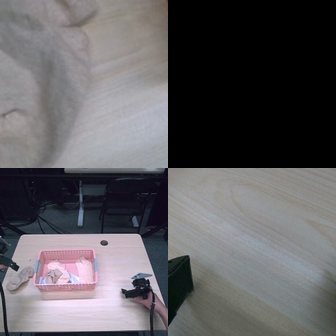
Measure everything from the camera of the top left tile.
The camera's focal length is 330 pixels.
> The point at [62, 34] closer than 10 cm to the lens?
no
> Give me the range from the camera to the beige sock located at [32, 52]. I need it in centimetres. Leave out the unit.
23.1
> Estimate the camera's range to the point at [161, 88]. I need it in centimetres. Leave out the unit.
25.3
> Give me the range from the camera to the point at [40, 46]. I need it in centimetres. Leave out the unit.
23.2
> How far back from the lens is the point at [99, 150] (centimetres)? Leave out the unit.
24.7
> Looking at this photo, what's the depth of the point at [159, 40] (centimetres)? Leave out the unit.
24.9
> Estimate depth: the point at [23, 18]. I need it in centimetres. Leave out the unit.
22.7
